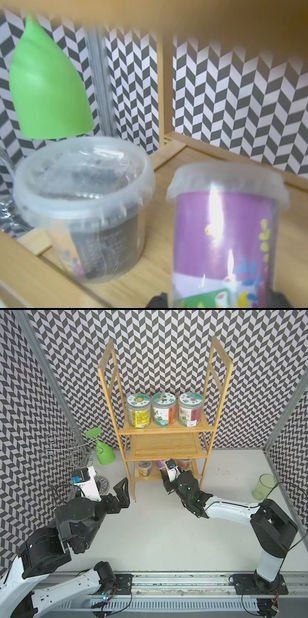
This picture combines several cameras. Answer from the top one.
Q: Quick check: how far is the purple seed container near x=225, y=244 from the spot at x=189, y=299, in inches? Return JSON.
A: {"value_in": 1.0}
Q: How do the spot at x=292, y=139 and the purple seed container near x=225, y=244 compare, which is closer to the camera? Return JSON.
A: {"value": "purple seed container near x=225, y=244"}
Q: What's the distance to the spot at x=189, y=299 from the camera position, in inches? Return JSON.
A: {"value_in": 3.5}
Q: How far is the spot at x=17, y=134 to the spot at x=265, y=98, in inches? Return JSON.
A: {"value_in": 20.7}
